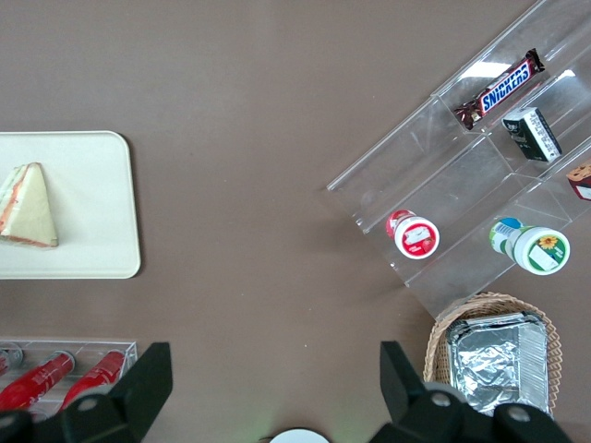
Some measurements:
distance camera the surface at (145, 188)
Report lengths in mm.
626 millimeters
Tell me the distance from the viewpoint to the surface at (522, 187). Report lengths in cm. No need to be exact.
60 centimeters
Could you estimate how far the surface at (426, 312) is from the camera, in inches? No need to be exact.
26 inches
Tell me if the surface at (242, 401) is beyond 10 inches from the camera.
yes
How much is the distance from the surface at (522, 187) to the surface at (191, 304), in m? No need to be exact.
0.60 meters
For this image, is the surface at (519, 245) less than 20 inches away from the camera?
yes
